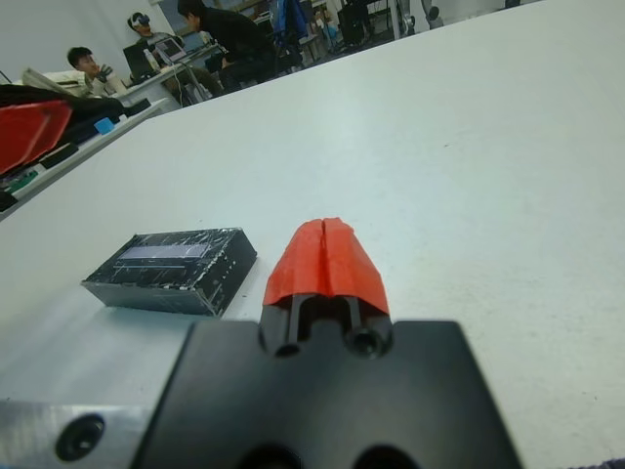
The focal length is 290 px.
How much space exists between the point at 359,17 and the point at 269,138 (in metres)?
3.339

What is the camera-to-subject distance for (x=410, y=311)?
5.28 inches

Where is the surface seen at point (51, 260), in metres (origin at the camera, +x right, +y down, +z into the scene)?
(-0.314, 0.008, 0.333)

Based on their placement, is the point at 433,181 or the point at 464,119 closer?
the point at 433,181

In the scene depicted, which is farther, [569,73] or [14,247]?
[14,247]

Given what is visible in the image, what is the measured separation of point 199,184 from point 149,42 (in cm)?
294.9

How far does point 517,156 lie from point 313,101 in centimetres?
34.7

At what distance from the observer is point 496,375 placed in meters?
0.104

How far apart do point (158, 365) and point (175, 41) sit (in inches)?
127.05

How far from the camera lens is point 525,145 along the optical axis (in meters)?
0.198

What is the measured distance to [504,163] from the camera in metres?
0.191

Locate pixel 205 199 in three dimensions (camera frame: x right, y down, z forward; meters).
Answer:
(-0.124, -0.057, 0.311)

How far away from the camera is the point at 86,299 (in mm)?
242

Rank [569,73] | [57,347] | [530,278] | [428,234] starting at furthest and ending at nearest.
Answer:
[569,73]
[57,347]
[428,234]
[530,278]

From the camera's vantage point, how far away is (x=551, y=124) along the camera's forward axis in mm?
206

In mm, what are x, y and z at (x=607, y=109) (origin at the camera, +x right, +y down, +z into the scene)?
(200, -100, 197)

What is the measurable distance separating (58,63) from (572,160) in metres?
3.504

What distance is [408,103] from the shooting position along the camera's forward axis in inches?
12.91

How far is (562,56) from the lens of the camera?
29.0cm

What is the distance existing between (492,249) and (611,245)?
0.046 metres

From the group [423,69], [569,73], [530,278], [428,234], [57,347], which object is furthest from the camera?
[423,69]

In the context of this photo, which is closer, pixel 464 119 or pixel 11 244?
pixel 464 119

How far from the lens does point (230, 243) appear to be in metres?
0.185
